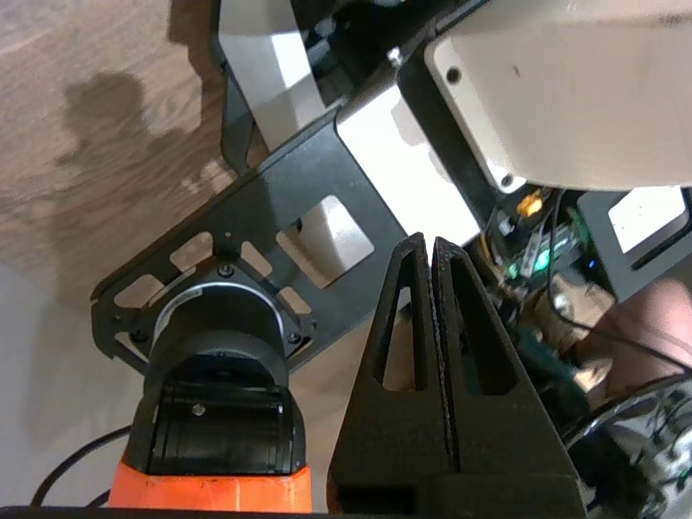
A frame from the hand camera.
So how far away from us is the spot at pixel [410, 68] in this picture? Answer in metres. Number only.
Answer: 0.320
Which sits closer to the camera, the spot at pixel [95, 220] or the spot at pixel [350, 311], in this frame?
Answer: spot at pixel [350, 311]
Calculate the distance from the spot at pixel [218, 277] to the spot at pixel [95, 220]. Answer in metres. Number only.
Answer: 0.652
